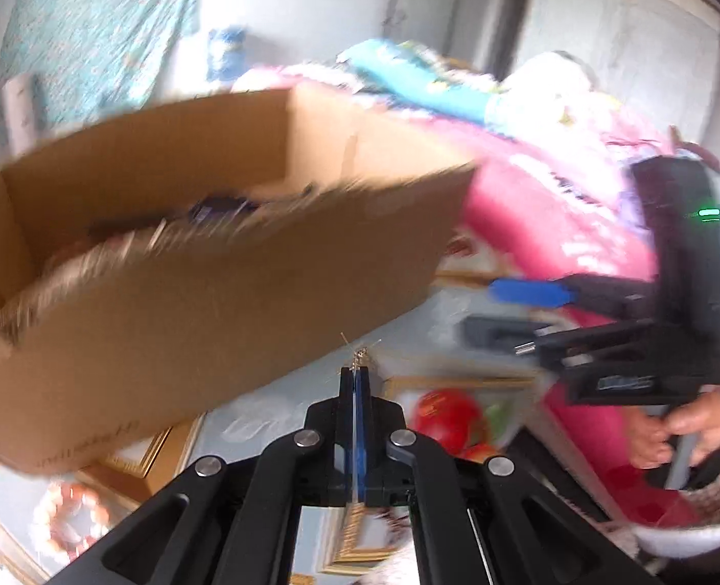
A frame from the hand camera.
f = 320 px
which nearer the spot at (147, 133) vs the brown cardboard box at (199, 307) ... the brown cardboard box at (199, 307)
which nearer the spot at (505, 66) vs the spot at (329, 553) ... the spot at (329, 553)
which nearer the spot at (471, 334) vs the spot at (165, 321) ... the spot at (165, 321)
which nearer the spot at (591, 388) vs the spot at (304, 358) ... the spot at (591, 388)
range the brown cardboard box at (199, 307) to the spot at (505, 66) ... 367.0 cm
